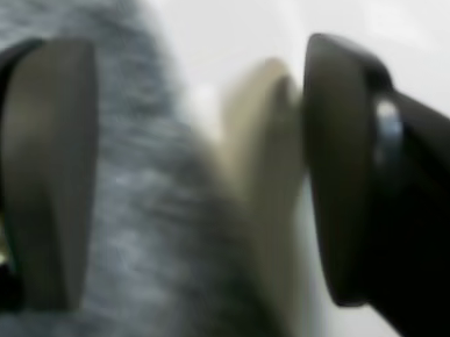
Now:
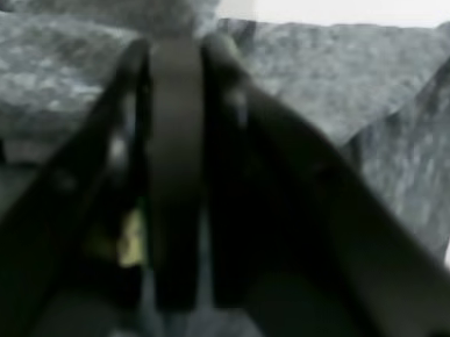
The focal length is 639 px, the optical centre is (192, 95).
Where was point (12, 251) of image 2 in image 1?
on the gripper
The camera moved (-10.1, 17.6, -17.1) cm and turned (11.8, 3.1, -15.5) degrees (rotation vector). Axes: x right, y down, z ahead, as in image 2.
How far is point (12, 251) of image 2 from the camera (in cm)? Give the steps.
Match in image 1: it moves with the camera, so can't triangulate
Depth by eye ≈ 7.0 cm
